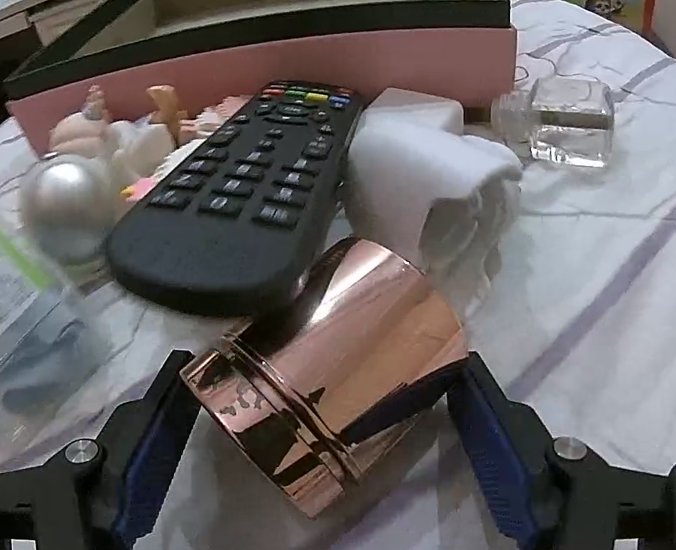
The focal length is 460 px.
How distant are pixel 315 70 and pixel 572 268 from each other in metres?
0.138

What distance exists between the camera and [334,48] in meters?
0.186

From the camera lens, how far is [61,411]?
12.7 cm

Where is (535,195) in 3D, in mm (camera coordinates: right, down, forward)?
(77, -30, 166)

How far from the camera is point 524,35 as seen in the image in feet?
0.861

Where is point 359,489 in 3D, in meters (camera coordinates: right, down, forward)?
(0.006, 0.054, 0.107)

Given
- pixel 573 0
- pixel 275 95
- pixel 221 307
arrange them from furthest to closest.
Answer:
pixel 573 0 → pixel 275 95 → pixel 221 307

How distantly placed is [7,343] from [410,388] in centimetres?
11.5

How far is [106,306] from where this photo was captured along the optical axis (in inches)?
6.10

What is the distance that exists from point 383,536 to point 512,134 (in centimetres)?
17.2

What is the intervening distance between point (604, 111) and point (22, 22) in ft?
4.891

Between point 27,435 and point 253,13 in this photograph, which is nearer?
point 27,435

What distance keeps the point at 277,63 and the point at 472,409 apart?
168 millimetres

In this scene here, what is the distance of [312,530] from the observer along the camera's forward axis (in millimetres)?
101

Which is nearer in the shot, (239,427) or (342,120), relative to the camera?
(239,427)

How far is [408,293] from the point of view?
0.098 meters

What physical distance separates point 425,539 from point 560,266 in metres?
0.096

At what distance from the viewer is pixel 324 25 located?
0.179 meters

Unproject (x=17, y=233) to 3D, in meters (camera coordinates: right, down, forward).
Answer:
(-0.121, -0.014, 0.144)

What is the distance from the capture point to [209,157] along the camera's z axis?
118mm

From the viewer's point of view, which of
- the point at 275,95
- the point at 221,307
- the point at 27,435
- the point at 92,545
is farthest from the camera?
the point at 275,95

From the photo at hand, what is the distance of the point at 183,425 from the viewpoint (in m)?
0.100

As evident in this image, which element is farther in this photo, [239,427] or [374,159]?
[374,159]
